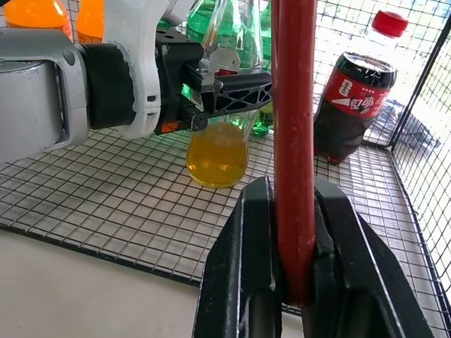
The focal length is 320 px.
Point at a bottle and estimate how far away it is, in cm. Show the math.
Pixel: (363, 77)
Edges: (324, 155), (395, 13)
Apparent size = √((395 − 324)² + (155 − 13)²) = 159 px
Physical size ≈ 15.0 cm
Distance from the camera = focal length × physical size ÷ apparent size = 320 × 15.0 ÷ 159 = 30.2 cm
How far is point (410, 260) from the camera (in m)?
0.247
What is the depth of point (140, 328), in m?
0.171
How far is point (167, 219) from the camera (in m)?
0.237
